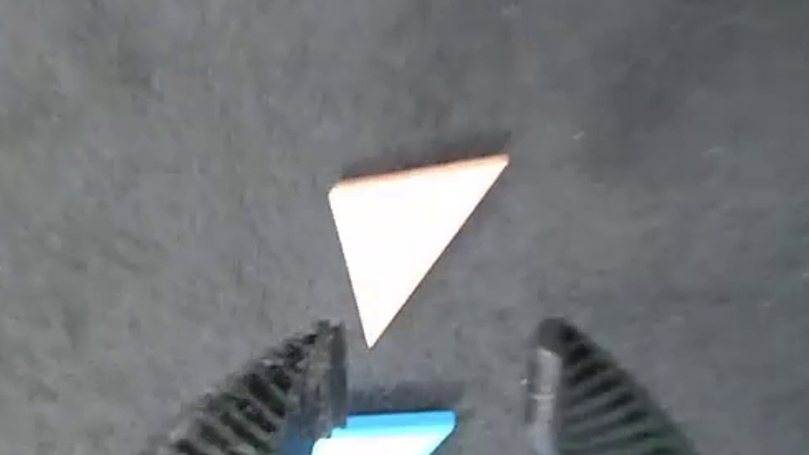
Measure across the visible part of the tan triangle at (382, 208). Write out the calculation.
Actual size ≈ 2.4 cm
Edges: (344, 180), (441, 252)
Size in the image = √((441 - 344)² + (252 - 180)²) = 121 px
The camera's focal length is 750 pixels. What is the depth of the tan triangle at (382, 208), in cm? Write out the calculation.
Distance = focal length × actual size / size in the image = 750 × 2.4 / 121 = 14.9 cm
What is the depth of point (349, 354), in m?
0.168
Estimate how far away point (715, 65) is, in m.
0.138
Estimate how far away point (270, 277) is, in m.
0.163
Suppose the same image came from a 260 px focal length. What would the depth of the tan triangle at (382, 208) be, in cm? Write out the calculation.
Distance = focal length × actual size / size in the image = 260 × 2.4 / 121 = 5.2 cm
